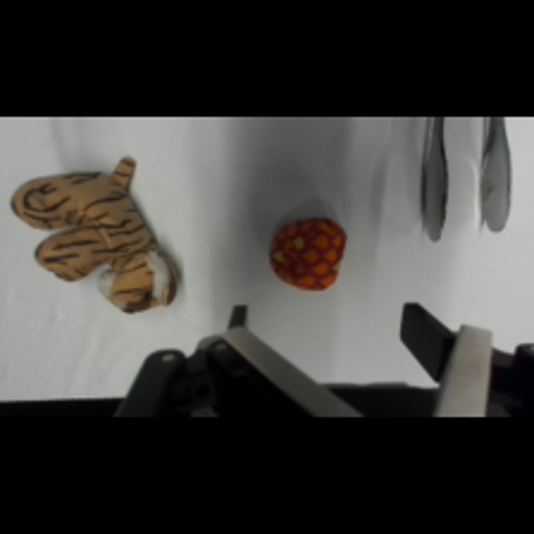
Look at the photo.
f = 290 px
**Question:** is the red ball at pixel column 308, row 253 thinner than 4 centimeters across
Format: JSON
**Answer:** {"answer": false}

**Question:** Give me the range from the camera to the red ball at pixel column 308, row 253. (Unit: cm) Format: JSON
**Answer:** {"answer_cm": 24.1}

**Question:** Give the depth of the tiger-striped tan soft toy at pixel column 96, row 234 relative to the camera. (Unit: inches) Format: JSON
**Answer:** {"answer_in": 8.6}

